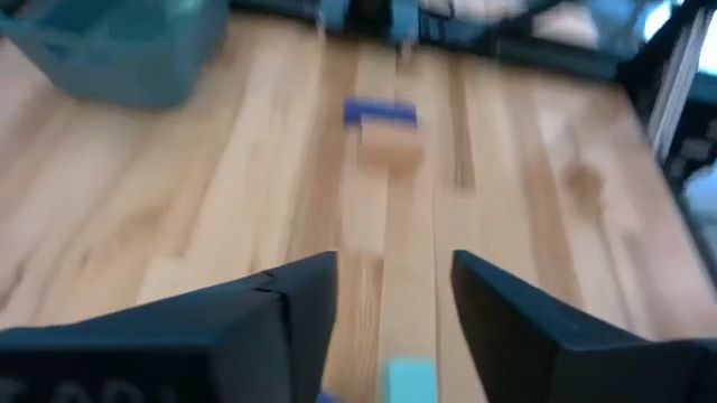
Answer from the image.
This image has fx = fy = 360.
the cyan cube side-to-side offset: Right: 2.0 cm.
claw tip to the dark blue bar distance: 27.9 cm.
range to the tan block from gripper tips: 23.9 cm.
